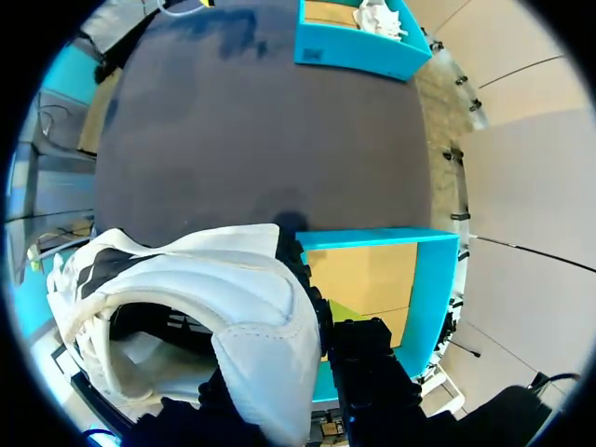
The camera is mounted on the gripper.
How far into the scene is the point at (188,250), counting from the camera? 3.8 inches or so.
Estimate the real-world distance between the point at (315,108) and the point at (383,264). Roughly 15.1 inches in a straight line.
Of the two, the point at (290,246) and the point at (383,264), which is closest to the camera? The point at (290,246), it seems.
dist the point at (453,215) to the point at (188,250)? 68.4 inches or so.
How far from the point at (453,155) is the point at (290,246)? ~65.7 inches
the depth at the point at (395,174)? I'd say 16.1 inches.
